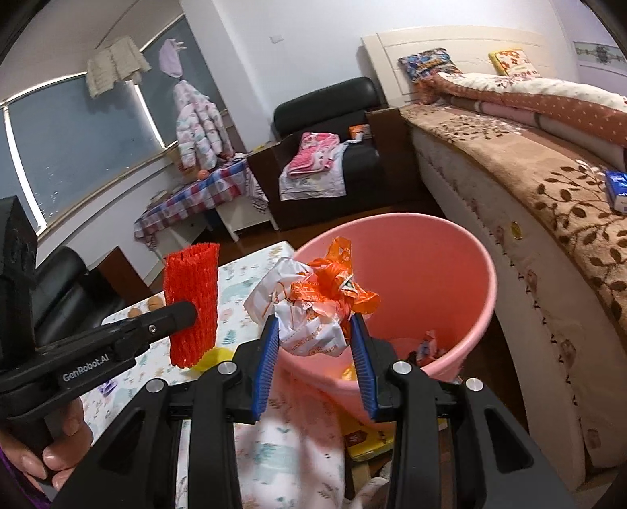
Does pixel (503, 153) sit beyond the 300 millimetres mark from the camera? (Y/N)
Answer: Y
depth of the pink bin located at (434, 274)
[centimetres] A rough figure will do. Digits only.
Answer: 28
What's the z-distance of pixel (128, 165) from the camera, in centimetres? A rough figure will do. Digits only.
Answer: 174
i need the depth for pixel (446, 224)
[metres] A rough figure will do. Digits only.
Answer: 0.24
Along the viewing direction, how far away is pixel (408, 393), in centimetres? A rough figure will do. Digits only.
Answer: 6
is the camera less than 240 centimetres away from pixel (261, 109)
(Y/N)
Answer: Y
